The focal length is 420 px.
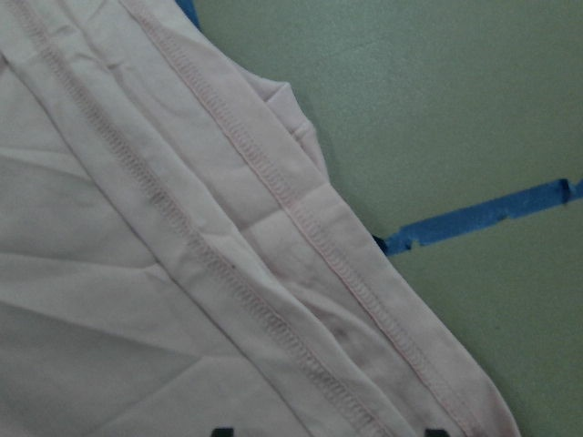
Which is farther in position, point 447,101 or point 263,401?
point 447,101

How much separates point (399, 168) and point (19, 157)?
0.157 metres

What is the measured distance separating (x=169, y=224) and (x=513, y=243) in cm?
13.5

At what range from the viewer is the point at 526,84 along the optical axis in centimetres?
17.7

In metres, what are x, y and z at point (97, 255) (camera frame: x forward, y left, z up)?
(0.167, 0.077, -0.015)

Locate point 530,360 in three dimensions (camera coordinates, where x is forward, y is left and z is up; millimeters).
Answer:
(156, -88, -53)

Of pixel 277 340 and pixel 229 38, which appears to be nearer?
pixel 277 340

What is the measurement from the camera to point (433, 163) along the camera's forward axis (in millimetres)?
171

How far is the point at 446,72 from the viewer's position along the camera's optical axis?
179 mm

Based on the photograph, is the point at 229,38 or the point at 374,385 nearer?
the point at 374,385

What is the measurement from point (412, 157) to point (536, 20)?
0.278ft

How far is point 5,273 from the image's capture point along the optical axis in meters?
0.166

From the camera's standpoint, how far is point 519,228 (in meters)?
0.165

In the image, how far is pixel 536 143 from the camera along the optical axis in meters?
0.172

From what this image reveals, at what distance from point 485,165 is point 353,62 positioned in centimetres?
7.0

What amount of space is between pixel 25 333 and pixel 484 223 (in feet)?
0.601

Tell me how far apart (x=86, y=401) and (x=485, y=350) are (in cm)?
15.0

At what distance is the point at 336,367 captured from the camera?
15.7 centimetres

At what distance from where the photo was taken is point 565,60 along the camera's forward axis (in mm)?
179

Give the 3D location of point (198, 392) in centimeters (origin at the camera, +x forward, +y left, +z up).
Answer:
(15.6, 3.5, -6.5)

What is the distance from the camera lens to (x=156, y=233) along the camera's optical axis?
168 mm
